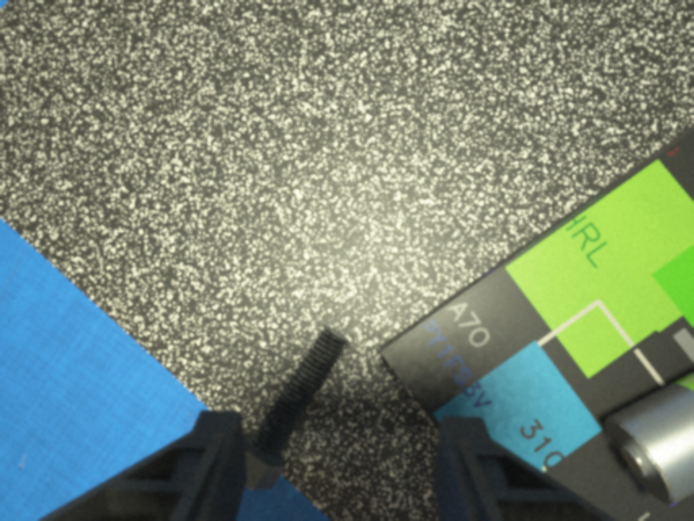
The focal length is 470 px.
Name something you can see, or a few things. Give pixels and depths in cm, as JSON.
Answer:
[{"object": "bolt", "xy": [289, 410], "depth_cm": 17.0}]

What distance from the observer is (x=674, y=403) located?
0.133 meters

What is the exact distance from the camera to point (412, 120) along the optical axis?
0.636 feet

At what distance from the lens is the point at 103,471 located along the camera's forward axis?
0.185 meters

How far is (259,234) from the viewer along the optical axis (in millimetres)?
192

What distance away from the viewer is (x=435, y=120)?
7.62 inches

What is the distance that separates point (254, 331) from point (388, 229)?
6.7 cm

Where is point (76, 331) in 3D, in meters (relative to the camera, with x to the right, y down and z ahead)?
(-0.110, 0.029, 0.191)

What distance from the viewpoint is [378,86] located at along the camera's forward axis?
7.73 inches

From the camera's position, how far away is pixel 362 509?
0.178 m

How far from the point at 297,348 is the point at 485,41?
0.148 meters

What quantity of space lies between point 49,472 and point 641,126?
273 mm

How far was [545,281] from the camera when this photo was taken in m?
0.157

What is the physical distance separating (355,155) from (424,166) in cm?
2.9

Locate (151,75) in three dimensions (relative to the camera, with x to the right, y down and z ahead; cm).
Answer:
(-8.4, -7.9, 20.2)
